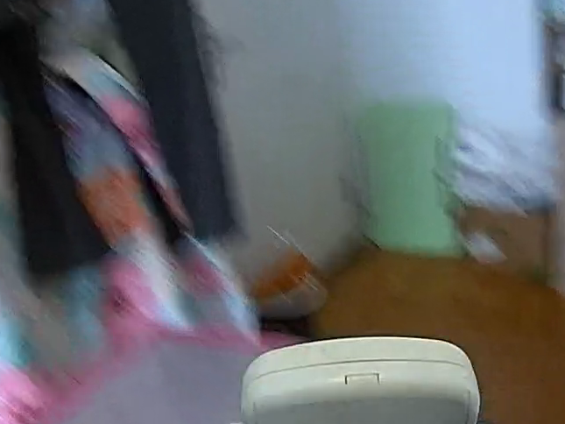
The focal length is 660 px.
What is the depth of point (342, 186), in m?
2.649
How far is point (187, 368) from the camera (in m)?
0.497
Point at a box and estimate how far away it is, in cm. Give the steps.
Position in the image: (513, 243)
Edge pixels: (502, 269), (506, 212)
Size in the image = sqrt((506 - 502)^2 + (269 - 212)^2) = 57 px
Physical size: about 21.5 cm
Depth = focal length * physical size / size in the image = 660 * 21.5 / 57 = 248.9 cm
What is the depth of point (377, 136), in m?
2.615
